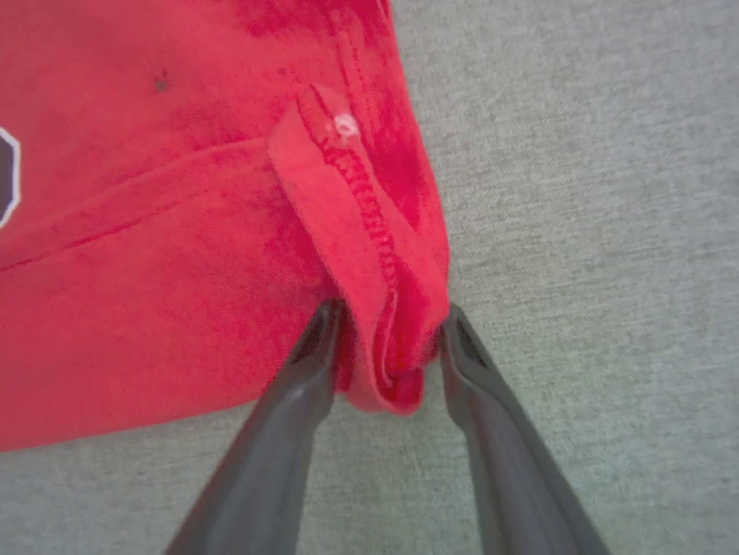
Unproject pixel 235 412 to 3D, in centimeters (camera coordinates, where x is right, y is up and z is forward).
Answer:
(-4.2, -4.2, 11.9)

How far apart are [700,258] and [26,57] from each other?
0.24 meters

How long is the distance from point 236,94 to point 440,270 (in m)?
0.09

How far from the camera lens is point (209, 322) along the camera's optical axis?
0.12 meters

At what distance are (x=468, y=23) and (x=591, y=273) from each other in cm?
7.9

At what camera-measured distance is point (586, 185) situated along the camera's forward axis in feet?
0.32

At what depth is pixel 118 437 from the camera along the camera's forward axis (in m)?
0.12

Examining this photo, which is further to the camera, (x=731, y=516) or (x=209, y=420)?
(x=209, y=420)

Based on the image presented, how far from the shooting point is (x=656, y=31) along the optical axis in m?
0.10

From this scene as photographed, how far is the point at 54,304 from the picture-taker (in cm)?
13.0

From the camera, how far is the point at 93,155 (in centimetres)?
13.4

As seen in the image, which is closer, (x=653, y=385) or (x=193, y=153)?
(x=653, y=385)

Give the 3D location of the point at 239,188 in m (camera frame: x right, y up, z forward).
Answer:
(-0.040, 0.028, 0.119)

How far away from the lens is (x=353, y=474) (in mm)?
104

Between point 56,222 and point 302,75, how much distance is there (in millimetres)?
99

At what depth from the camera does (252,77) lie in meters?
0.12

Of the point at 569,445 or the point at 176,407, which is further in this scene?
the point at 176,407

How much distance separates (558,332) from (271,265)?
82 mm

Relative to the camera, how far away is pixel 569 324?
0.10m

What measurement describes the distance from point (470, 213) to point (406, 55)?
0.171 feet

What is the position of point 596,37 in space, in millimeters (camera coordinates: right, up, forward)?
(62, 66, 101)
